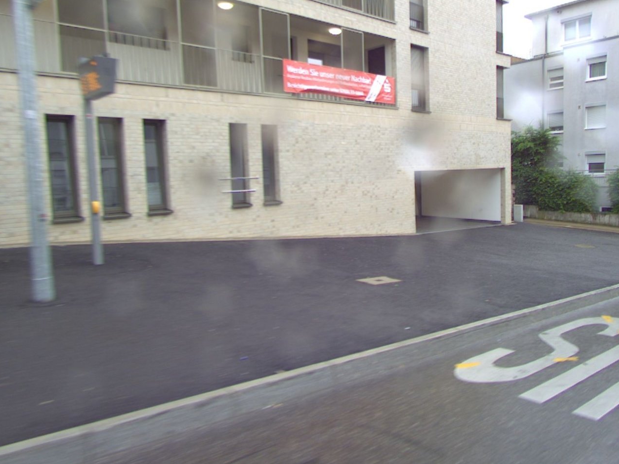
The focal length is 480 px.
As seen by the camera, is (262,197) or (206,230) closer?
(206,230)

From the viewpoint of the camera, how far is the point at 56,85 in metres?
10.00

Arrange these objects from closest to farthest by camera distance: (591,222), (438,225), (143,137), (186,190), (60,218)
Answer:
(60,218)
(186,190)
(143,137)
(438,225)
(591,222)

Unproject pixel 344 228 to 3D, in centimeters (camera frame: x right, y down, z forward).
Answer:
(111, -11, 1557)

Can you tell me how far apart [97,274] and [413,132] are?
13072 mm

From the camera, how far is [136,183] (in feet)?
36.7

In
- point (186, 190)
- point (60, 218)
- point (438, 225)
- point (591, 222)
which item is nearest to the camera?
point (60, 218)

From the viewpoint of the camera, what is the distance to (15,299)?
19.1 feet

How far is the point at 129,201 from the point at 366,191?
7.81m

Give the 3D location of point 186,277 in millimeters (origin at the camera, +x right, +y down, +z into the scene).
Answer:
(-1866, 662, 7529)

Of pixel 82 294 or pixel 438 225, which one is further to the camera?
pixel 438 225

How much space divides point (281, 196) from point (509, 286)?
730 cm

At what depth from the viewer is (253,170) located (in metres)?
13.2

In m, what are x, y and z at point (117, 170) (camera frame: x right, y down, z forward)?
(-4.37, -1.36, 11.22)

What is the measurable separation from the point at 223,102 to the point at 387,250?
221 inches

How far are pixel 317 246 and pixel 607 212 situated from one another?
20.9 m

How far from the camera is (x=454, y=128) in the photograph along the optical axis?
1923 cm

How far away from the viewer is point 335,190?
15.2m

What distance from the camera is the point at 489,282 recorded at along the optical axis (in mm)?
8651

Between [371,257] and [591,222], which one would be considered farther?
[591,222]

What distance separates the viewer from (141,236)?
11.4 meters

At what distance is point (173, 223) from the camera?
11857mm

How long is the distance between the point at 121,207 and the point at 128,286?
5159 millimetres
